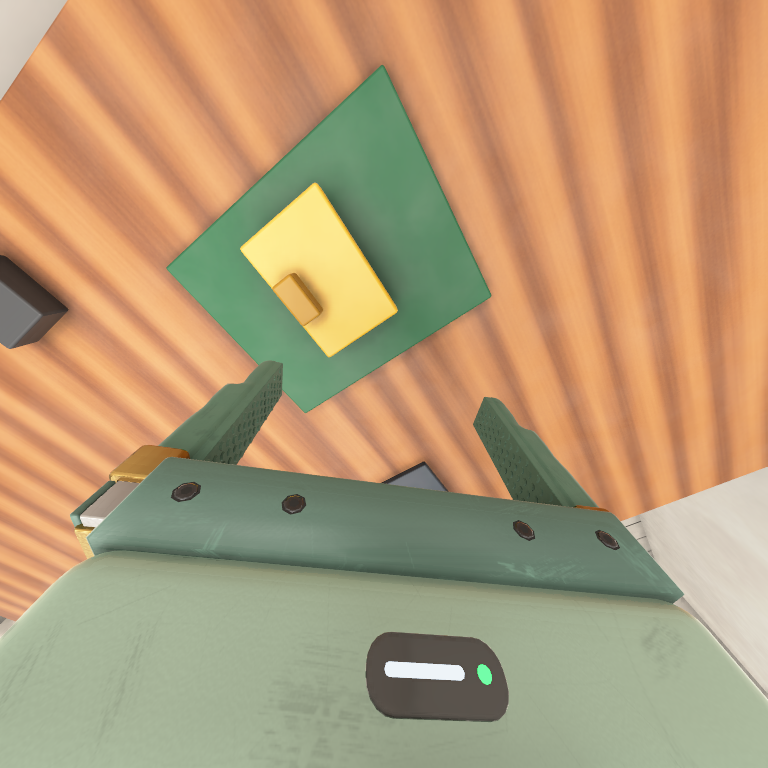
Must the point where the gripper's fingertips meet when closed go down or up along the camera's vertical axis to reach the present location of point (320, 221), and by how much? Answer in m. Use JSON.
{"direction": "up", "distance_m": 0.105}

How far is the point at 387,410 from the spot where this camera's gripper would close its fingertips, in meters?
0.126

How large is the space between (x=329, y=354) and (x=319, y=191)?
0.101m

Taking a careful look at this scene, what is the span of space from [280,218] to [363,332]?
0.085 m

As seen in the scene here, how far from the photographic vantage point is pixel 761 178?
19.5 cm

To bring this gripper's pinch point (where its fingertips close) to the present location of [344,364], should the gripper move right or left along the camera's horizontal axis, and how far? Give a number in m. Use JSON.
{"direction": "left", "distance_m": 0.036}

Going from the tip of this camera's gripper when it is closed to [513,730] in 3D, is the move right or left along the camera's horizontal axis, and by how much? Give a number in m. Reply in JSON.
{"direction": "right", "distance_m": 0.016}

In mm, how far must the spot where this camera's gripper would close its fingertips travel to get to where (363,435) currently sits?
148

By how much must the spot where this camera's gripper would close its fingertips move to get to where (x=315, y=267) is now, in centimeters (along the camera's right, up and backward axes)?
(-4.5, 8.2, -2.4)

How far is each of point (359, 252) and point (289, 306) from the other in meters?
0.056

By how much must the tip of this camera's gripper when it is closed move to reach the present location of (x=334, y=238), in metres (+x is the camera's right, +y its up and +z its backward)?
(-0.031, 0.097, -0.017)

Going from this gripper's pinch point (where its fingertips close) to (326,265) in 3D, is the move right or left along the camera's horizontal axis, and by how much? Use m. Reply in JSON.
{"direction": "left", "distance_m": 0.037}

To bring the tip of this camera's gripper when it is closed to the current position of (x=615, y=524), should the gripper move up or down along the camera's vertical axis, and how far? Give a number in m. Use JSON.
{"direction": "down", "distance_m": 0.028}

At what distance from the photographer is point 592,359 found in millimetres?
256

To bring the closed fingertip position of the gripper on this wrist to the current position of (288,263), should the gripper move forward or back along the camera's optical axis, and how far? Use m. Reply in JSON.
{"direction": "forward", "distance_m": 0.023}

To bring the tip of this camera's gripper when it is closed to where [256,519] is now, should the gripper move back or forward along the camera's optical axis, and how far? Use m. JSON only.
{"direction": "back", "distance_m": 0.102}

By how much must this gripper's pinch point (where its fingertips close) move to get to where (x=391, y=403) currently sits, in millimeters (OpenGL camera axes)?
(7, -13, -121)

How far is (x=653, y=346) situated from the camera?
25.2cm

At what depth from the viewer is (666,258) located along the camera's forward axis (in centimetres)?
21.8

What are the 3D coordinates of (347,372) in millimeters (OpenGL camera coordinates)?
(-33, 10, -248)
